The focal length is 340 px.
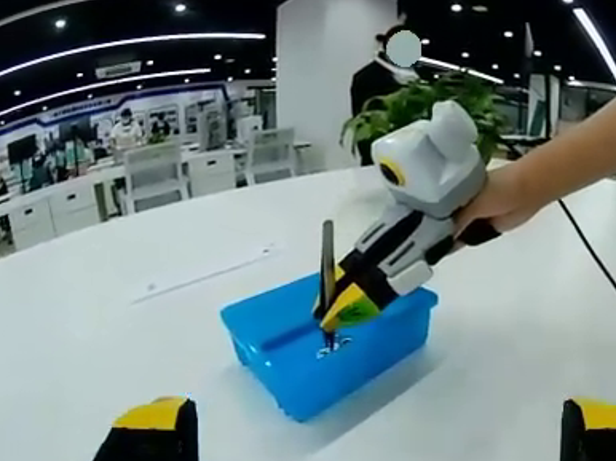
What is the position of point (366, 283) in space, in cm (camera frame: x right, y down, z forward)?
(4.5, 4.1, 25.9)

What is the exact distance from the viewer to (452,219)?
0.25 m

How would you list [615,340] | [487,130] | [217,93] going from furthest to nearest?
1. [217,93]
2. [487,130]
3. [615,340]

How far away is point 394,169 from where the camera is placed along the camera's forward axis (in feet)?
0.80

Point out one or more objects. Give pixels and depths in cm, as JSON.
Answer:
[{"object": "white square pillar", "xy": [318, 53], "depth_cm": 310.6}, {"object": "leafy plant", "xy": [401, 109], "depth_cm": 72.8}]

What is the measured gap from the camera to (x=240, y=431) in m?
0.22

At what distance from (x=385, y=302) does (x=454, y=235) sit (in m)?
0.08

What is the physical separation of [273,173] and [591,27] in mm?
4429

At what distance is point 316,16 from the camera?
9.919 ft

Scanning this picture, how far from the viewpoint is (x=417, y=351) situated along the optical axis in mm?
291

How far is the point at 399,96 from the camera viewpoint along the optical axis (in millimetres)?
767

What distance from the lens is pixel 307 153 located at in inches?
128.12

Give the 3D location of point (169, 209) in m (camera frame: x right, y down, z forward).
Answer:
(-0.418, -0.066, 0.955)

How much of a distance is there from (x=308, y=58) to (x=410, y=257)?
3.51 m

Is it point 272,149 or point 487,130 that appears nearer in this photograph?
point 487,130

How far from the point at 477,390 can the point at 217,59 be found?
20.242 ft

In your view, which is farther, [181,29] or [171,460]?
[181,29]

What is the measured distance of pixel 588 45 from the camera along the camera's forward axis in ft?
10.12
